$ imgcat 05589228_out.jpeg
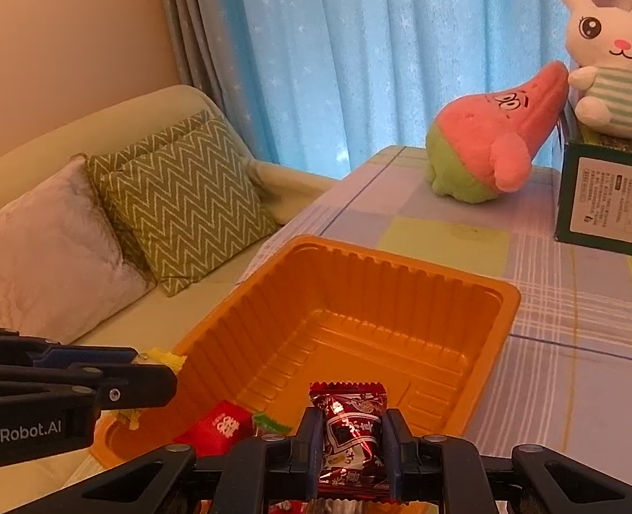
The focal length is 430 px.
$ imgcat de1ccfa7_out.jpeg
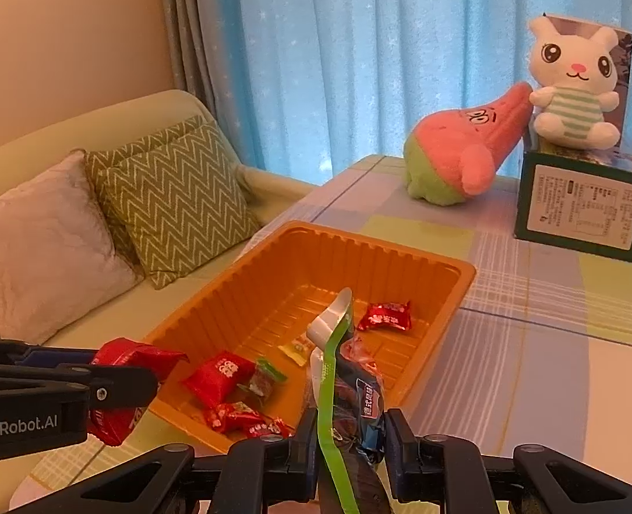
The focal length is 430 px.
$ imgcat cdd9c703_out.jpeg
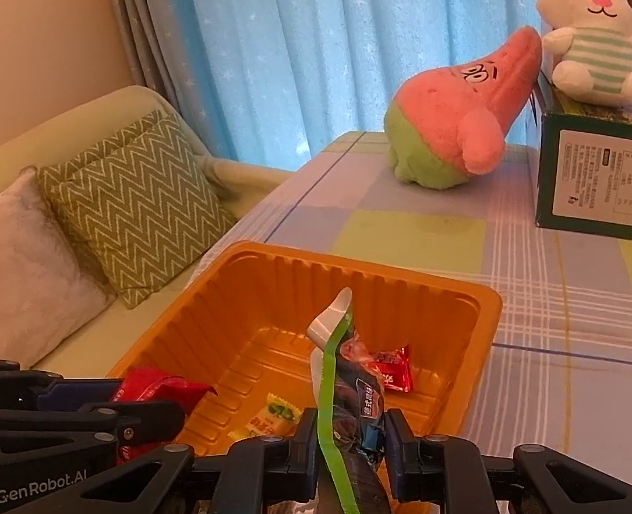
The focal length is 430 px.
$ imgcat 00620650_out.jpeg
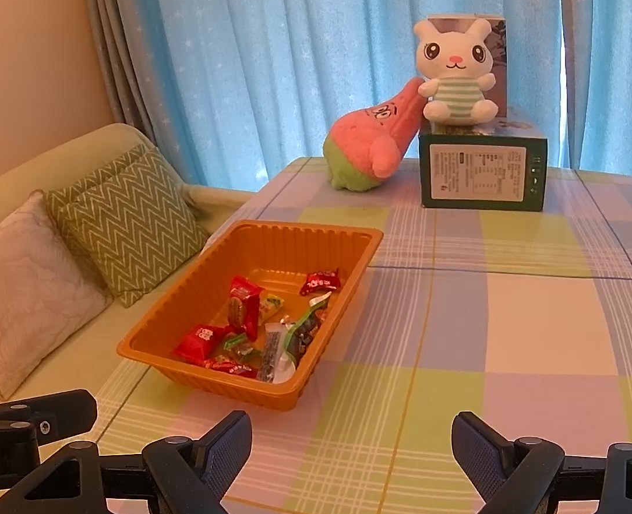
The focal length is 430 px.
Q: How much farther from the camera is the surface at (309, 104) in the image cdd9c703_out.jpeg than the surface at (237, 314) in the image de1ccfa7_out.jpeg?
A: 25.5 in
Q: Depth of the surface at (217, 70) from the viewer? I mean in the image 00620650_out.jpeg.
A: 52.0 in
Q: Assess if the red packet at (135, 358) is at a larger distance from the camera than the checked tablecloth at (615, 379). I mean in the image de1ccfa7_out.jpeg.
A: No
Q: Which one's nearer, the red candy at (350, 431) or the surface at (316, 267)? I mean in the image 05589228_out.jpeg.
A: The red candy at (350, 431)
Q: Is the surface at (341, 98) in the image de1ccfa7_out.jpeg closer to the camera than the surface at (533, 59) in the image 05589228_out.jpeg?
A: No
